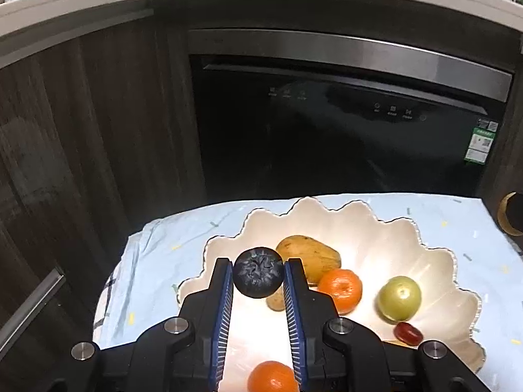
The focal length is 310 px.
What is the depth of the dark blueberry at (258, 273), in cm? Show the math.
Physical span ≈ 2.1 cm
Edges: (258, 247), (258, 298)
Span in the image = 298 - 247 = 51 px
Depth = focal length × physical span / span in the image = 310 × 2.1 / 51 = 12.8 cm
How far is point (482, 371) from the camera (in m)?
0.221
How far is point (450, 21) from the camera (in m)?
0.348
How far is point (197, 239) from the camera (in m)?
0.391
